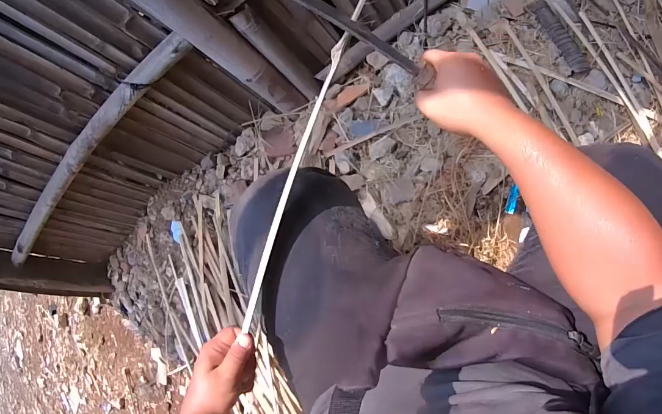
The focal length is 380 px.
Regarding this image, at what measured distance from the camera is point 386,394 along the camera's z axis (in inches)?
12.74

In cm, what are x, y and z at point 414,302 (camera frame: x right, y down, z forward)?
(6.6, 7.7, 28.9)

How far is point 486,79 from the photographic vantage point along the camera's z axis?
34.5cm

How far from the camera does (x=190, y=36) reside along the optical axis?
63.5 cm

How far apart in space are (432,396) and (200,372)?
0.862 ft

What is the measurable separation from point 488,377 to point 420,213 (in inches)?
18.92

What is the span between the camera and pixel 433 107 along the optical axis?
0.37 m

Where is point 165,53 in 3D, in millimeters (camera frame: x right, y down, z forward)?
(-336, -294, 641)

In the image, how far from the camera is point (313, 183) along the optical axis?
460 mm

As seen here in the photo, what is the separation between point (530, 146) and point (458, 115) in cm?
8.0

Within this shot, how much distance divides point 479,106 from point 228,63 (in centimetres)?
55.5

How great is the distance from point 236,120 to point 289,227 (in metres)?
0.60

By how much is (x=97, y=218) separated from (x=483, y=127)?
121.7cm

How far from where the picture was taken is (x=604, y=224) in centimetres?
24.1

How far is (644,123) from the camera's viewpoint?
1.891ft

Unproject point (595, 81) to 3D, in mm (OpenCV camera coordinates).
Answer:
(572, -290, 646)

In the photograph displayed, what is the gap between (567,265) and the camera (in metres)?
0.28

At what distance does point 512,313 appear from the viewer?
28.3cm
